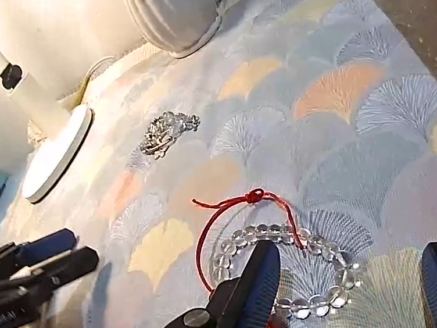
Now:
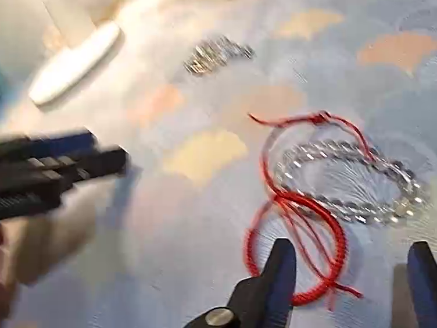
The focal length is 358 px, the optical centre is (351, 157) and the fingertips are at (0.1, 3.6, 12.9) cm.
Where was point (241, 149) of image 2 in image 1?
[188, 239]
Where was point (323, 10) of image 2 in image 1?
[262, 57]
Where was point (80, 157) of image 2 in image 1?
[51, 266]
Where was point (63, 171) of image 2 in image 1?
[35, 283]
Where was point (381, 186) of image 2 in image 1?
[317, 271]
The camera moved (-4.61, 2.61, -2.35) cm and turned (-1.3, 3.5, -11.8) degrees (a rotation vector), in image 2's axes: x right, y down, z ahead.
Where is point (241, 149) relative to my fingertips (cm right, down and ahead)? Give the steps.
In image 1: (188, 239)
Lens distortion: too large to triangulate
Depth ≈ 20.1 cm
Right of the camera ≈ -6.4 cm
Down from the camera ≈ -0.5 cm
From the fingertips = (right, down, depth) - fingertips = (-6.4, -0.5, 20.1) - (0.1, 3.6, 12.9) = (-6.5, -4.1, 7.2) cm
Between the fingers? no
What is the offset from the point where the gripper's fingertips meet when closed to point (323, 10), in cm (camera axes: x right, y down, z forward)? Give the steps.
In image 1: (262, 57)
Lens distortion: large, but it has little effect on this depth
Without the rotation = (262, 57) rotated by (1.3, -3.5, 11.8) degrees = (262, 28)
Disparity in x = 262 - 323 = -61 px
Pixels from centre = 262 - 351 = -89 px
Depth = (focal length × move right - pixels from centre × move ahead) / disparity = (358 × (-4.61) - (-89) × (-2.35)) / (-61) = (-1650.38 - 209.15) / (-61) = -1859.53 / (-61) = 30.5 cm
Right of the camera ≈ -2.6 cm
Down from the camera ≈ -13.3 cm
From the fingertips = (right, down, depth) - fingertips = (-2.6, -13.3, 30.5) - (0.1, 3.6, 12.9) = (-2.7, -16.9, 17.6) cm
Between the fingers? no
